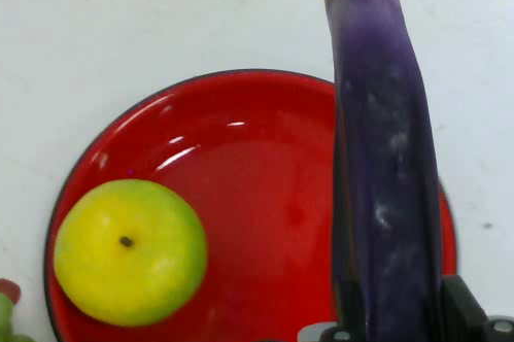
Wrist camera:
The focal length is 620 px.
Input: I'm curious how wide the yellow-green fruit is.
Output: 7.9 centimeters
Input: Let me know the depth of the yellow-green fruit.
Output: 32.7 centimeters
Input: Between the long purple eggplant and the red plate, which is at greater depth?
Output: the red plate
